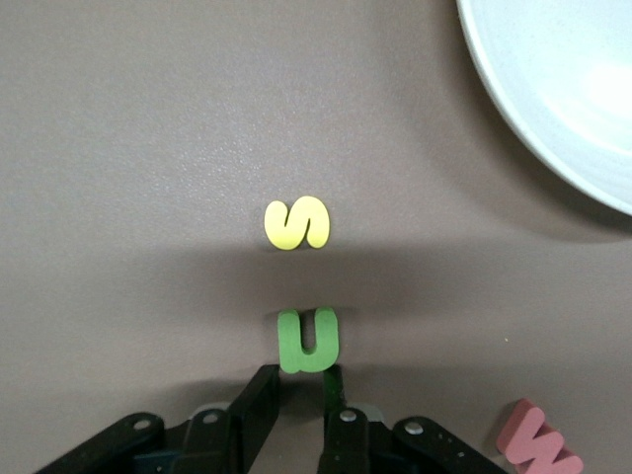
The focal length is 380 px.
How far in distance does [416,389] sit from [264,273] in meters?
0.080

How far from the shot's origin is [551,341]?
16.2 cm

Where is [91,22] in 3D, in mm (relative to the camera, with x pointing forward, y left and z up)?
(143, 86, 83)

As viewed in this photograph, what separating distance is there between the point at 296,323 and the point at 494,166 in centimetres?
10.2

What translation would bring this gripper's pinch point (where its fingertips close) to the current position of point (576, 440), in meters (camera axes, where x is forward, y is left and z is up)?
(0.001, -0.123, -0.025)

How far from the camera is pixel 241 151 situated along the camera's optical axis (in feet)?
0.490

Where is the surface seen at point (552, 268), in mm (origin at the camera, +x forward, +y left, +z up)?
(160, -99, -11)

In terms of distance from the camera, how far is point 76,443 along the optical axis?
151mm

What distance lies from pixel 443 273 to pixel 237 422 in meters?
0.096

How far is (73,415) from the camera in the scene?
5.93 inches

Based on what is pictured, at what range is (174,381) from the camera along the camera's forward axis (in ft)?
0.501

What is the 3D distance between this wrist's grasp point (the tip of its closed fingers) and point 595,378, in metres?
0.131

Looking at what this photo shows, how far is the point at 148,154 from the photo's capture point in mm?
147

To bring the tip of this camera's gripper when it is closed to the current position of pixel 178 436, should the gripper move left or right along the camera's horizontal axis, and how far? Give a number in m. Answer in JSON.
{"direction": "left", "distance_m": 0.031}

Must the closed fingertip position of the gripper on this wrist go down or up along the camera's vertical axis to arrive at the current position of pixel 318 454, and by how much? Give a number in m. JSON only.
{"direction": "down", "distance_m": 0.027}

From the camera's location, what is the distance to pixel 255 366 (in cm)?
15.4

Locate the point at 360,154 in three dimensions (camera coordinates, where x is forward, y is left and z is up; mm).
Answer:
(152, -17, 35)

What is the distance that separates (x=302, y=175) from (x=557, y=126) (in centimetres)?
10.3

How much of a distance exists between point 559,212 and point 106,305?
0.188 m

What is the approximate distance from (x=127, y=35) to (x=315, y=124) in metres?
0.079

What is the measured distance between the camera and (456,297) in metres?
0.158

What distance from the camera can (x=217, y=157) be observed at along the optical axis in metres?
0.149
